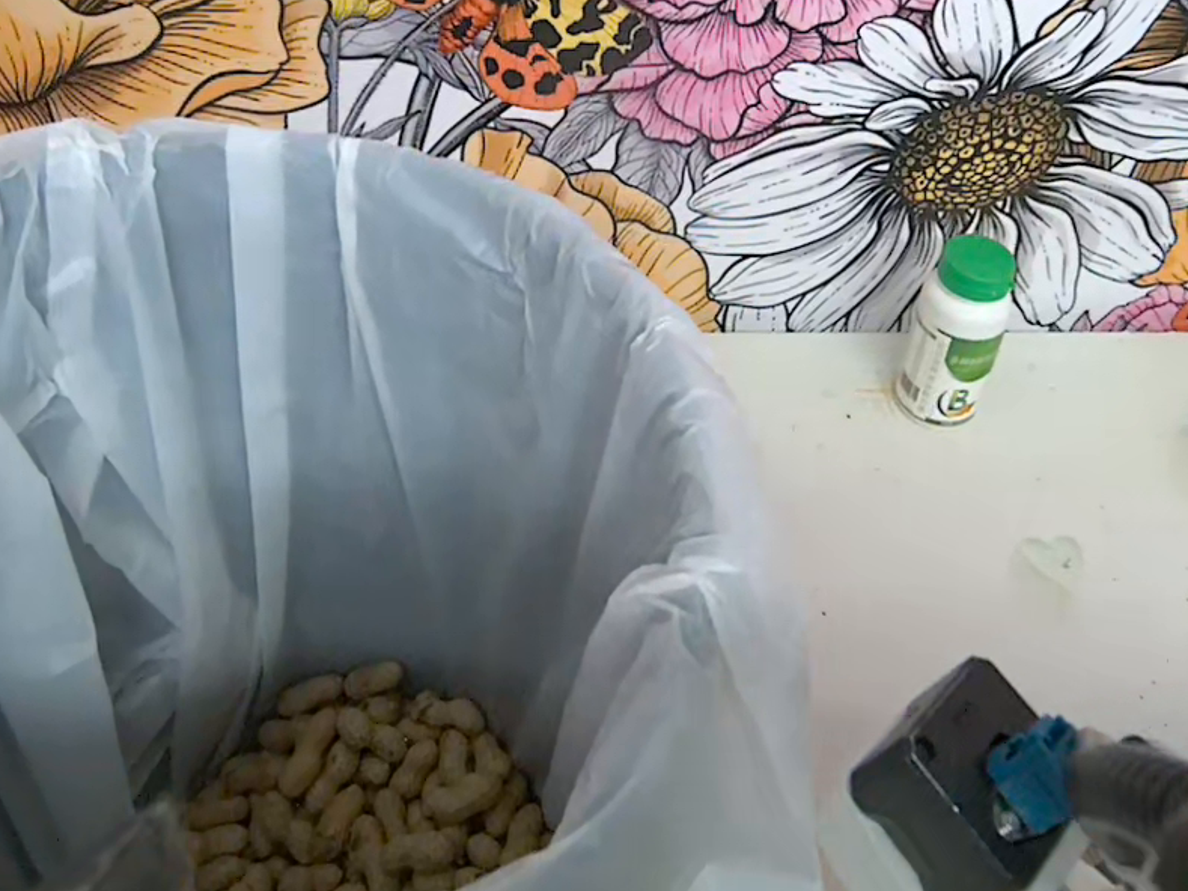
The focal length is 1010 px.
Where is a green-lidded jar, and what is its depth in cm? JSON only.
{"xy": [964, 301], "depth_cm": 55.1}
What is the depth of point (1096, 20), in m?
0.556
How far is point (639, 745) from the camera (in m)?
0.165
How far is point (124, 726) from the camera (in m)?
0.334
